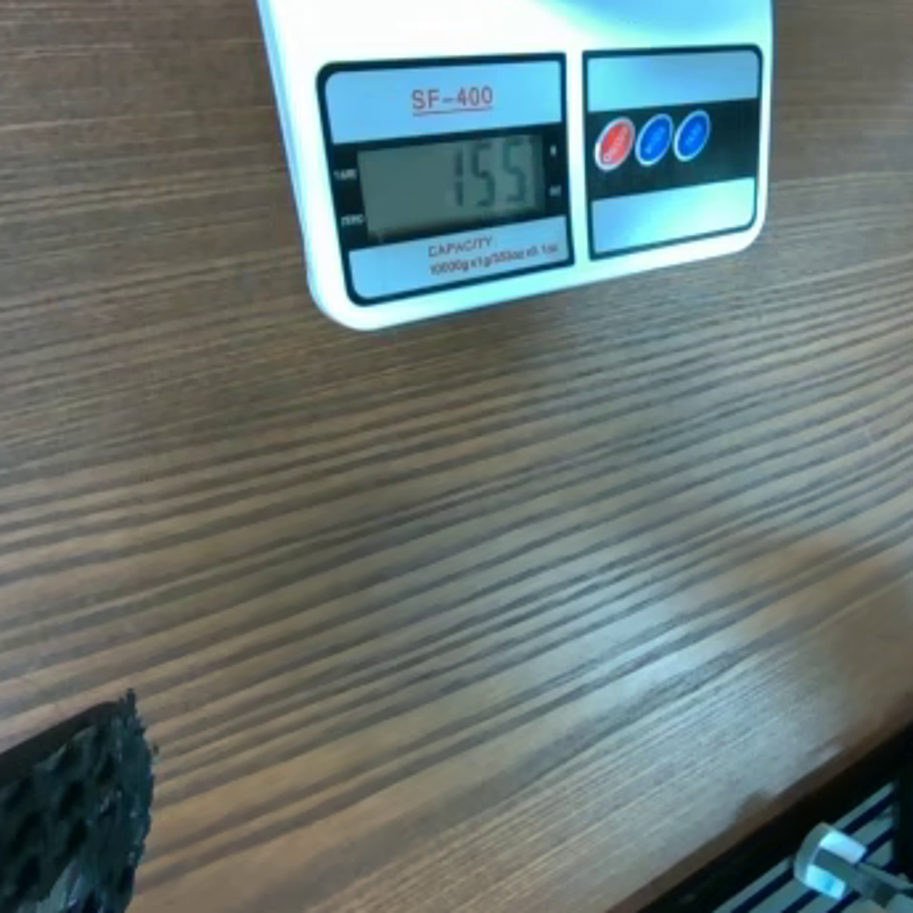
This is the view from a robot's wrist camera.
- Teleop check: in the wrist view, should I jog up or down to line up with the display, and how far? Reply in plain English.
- About 3.8 cm up.
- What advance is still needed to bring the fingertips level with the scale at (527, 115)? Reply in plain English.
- About 16.5 cm.
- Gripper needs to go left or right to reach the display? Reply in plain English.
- The display? left.
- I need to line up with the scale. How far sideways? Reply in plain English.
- 1.0 cm to the left.
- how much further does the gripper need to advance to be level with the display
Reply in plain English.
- 14.9 cm or so.
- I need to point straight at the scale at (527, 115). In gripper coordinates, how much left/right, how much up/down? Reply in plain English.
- It's 1.0 cm to the left and 5.3 cm up in the gripper's frame.
